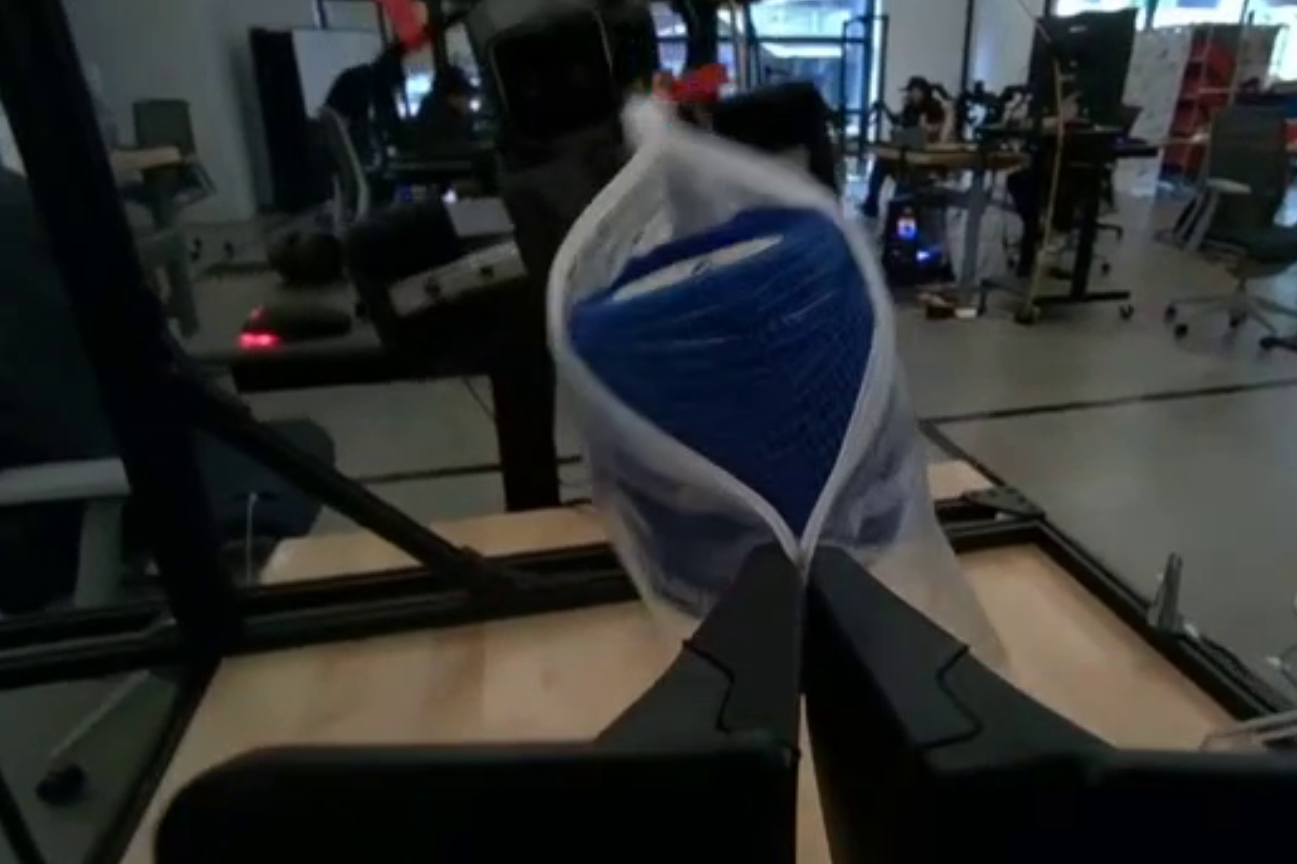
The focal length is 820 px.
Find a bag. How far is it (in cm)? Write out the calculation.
Pixel: (708, 210)
Opposite edges: (587, 455), (894, 357)
Span in the image = sqrt((894 - 587)^2 + (455 - 357)^2) = 322 px
Physical span: about 5.1 cm
Depth = focal length * physical span / span in the image = 820 * 5.1 / 322 = 13.0 cm
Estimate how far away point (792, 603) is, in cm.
8.5
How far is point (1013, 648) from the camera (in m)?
0.649
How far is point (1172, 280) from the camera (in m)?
4.906
